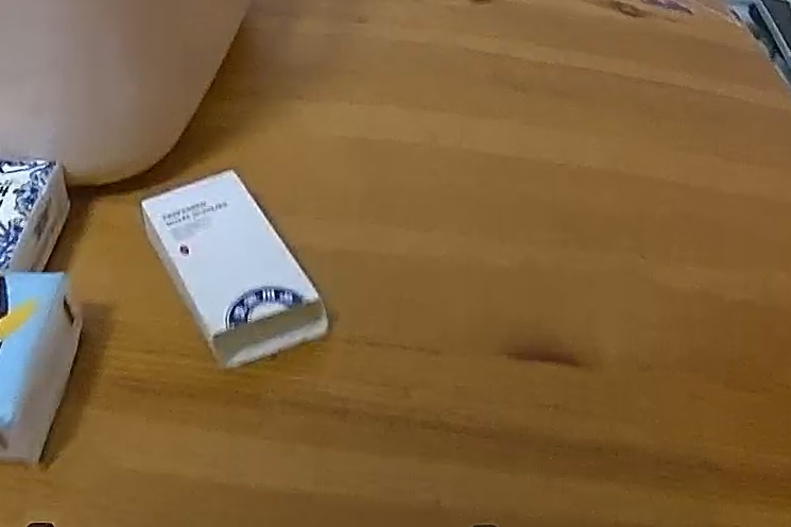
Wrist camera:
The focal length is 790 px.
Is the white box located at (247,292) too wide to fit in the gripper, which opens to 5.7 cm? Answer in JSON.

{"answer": false}

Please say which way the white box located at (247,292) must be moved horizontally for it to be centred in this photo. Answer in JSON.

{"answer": "right"}

